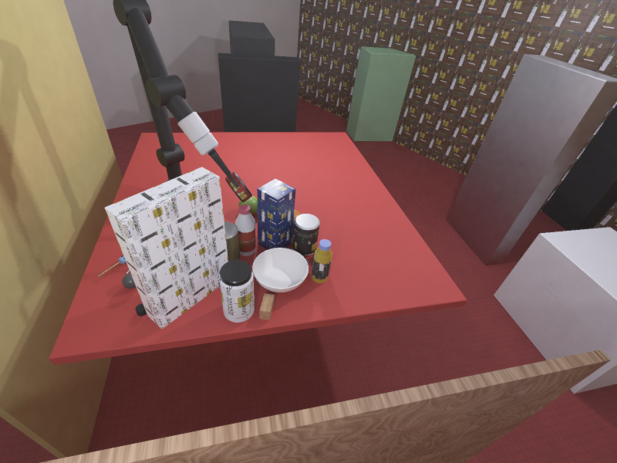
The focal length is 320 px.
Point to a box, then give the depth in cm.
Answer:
(173, 242), 63.5 cm

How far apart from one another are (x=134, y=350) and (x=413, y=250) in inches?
32.14

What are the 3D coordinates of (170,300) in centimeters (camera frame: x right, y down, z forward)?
(-30.9, 15.4, 70.5)

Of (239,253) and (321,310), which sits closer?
(321,310)

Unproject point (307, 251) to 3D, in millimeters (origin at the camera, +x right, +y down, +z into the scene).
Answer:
(-3, 61, 939)

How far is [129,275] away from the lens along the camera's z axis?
2.588 feet

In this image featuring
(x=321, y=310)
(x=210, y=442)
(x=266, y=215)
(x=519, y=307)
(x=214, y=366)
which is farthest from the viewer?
(x=519, y=307)

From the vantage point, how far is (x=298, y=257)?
88.8cm

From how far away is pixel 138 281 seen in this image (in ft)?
2.121

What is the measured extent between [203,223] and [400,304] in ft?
1.792

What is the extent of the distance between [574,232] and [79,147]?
7.167ft

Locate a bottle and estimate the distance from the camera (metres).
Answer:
(246,231), 0.870 metres

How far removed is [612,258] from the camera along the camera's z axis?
4.572ft

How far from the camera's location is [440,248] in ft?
6.780

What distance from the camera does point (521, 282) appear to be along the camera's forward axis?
5.266 feet

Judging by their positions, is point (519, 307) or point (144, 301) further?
point (519, 307)

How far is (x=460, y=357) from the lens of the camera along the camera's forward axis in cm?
147.6

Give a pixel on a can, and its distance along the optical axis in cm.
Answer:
(241, 189), 85.1 cm

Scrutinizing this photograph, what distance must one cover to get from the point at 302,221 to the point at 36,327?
0.780 m

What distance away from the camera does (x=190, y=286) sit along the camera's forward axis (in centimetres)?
74.2

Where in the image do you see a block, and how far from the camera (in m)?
[267, 306], 0.760 m
